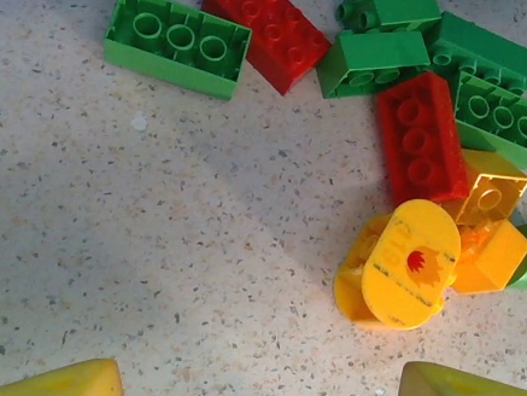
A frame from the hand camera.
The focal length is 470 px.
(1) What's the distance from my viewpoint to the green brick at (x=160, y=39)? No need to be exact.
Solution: 22 centimetres or so.
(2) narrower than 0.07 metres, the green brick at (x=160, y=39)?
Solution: yes
